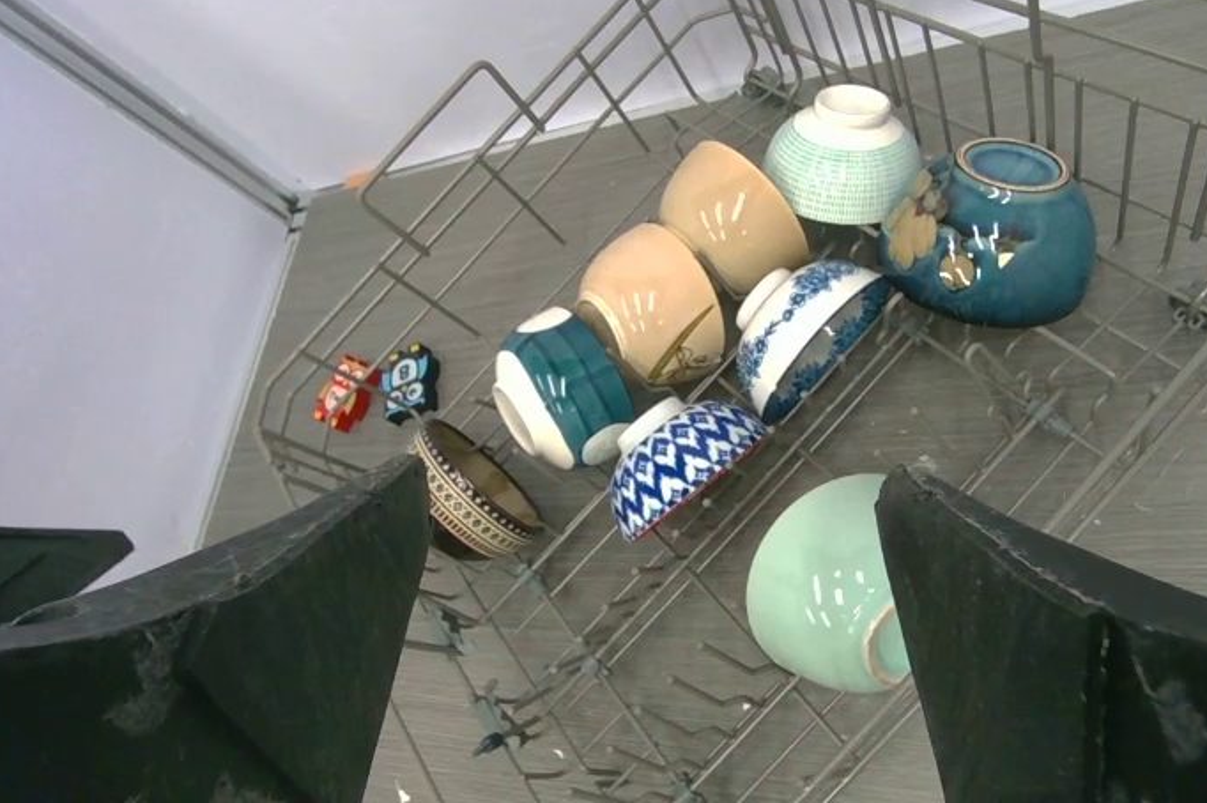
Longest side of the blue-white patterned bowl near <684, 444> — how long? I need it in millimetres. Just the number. 92
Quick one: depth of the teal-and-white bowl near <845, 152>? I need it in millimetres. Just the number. 491
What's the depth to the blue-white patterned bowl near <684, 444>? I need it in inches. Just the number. 17.2
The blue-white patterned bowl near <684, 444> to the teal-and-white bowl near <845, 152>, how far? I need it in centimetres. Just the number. 21.8
